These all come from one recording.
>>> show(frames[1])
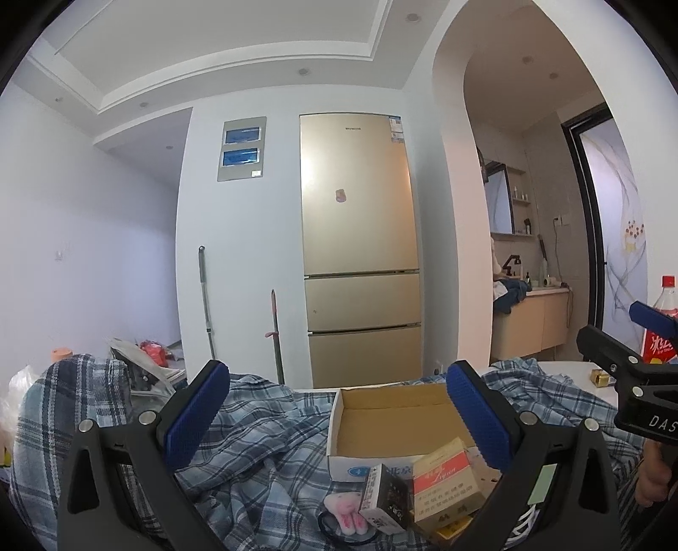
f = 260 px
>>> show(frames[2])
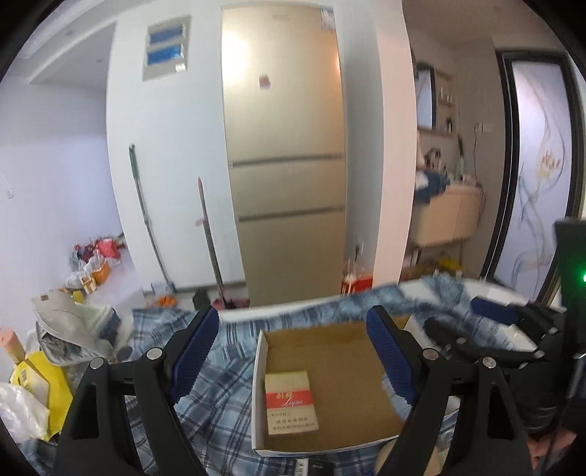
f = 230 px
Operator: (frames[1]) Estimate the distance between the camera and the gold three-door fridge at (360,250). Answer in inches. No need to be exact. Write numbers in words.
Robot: forty-five inches
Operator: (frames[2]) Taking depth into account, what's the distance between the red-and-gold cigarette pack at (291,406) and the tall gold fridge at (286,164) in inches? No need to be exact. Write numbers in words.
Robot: thirty-five inches
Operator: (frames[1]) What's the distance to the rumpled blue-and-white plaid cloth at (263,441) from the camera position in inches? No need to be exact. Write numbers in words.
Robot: eleven inches
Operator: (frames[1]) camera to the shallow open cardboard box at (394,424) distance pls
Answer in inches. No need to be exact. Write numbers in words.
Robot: fourteen inches
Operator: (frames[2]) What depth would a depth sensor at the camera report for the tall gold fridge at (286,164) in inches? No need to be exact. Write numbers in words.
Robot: thirty-six inches
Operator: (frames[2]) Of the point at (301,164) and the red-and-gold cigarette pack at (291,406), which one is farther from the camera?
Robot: the point at (301,164)
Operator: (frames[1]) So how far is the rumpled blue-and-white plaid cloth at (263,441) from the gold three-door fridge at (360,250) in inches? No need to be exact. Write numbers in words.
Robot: thirty-seven inches
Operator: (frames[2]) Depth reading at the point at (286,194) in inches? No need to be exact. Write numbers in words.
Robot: thirty-eight inches
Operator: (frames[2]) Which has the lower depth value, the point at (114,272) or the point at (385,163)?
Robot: the point at (385,163)
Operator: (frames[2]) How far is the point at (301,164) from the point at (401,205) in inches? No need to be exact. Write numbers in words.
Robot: twenty-six inches
